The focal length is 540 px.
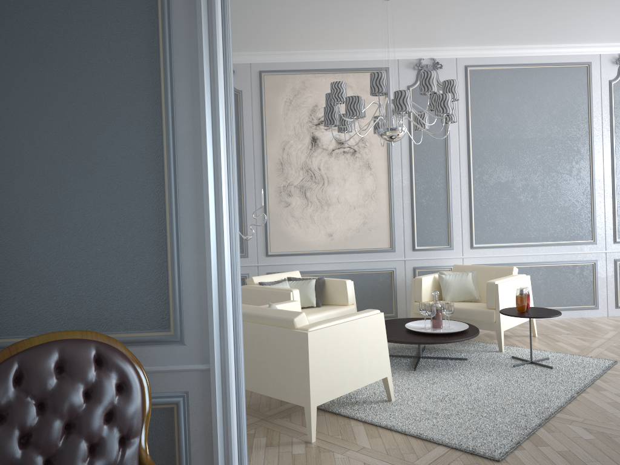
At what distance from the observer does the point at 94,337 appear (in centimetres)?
154

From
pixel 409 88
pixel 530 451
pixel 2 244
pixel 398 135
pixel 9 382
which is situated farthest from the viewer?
pixel 409 88

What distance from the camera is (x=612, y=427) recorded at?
8.93 feet

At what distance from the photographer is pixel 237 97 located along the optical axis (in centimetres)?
531

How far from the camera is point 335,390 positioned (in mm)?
2821

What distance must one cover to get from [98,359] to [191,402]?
333 mm

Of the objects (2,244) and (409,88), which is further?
(409,88)

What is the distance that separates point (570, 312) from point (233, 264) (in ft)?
15.5

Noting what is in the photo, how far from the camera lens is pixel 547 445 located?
8.35 ft

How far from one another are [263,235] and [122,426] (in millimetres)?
3860

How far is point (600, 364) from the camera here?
3759mm

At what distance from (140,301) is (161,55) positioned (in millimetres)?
772

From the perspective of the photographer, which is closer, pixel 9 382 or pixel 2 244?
pixel 9 382

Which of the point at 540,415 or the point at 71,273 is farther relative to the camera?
the point at 540,415

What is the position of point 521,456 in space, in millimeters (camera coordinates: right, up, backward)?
(963, -1061, -2443)

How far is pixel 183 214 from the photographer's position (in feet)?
5.52

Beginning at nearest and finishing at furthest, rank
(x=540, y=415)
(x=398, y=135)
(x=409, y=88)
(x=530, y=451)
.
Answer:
1. (x=530, y=451)
2. (x=540, y=415)
3. (x=398, y=135)
4. (x=409, y=88)

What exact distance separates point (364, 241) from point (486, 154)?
150cm

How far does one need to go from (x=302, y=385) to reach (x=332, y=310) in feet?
5.90

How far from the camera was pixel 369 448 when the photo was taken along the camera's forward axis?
258cm

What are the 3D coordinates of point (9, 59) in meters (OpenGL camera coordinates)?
(-0.93, 0.51, -1.66)

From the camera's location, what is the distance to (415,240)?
211 inches

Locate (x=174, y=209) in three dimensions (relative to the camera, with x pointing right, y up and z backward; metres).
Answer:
(-0.42, 0.04, -1.67)
